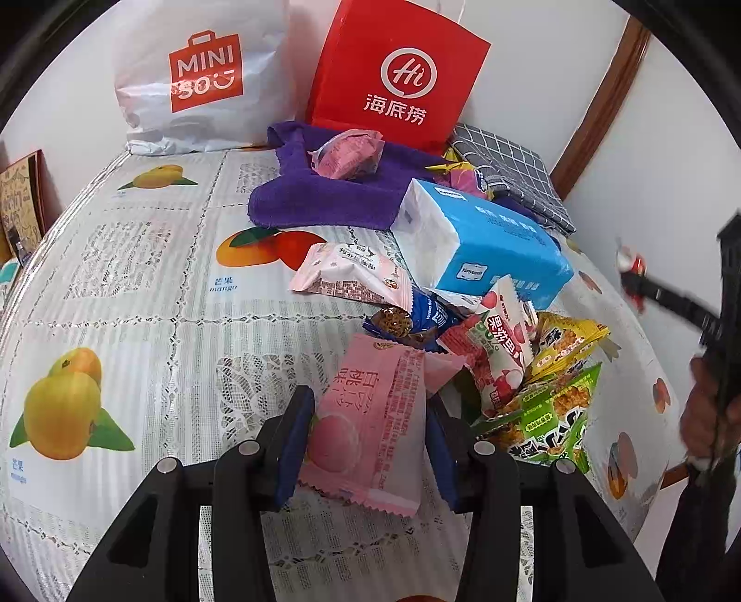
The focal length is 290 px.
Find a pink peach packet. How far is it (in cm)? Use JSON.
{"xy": [364, 456], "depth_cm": 9.5}
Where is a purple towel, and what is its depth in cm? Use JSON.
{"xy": [299, 197], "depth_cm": 19.5}
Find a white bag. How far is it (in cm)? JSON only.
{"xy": [230, 97], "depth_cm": 22.5}
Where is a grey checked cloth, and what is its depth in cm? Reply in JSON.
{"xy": [505, 159], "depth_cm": 48.2}
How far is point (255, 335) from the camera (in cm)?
13.8
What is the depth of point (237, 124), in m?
0.263
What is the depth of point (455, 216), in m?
0.172
